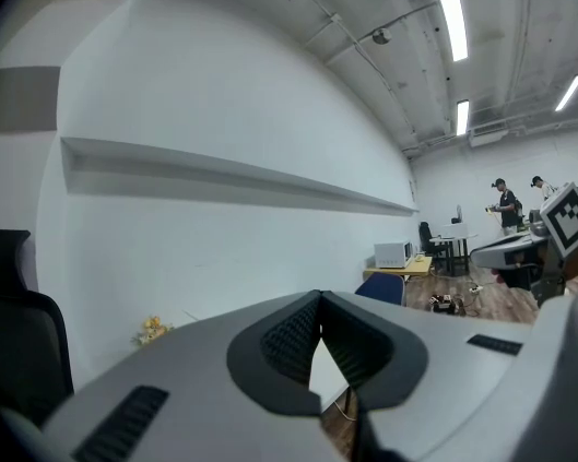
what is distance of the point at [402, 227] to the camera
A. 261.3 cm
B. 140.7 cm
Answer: A
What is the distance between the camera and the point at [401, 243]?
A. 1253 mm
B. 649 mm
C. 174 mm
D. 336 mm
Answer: A
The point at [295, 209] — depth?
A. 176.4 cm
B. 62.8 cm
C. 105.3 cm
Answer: C
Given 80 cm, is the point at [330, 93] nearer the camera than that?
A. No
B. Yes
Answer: A
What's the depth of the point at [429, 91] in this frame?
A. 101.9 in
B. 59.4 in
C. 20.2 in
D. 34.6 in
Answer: B
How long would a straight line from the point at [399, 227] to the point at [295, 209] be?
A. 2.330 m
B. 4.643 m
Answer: A
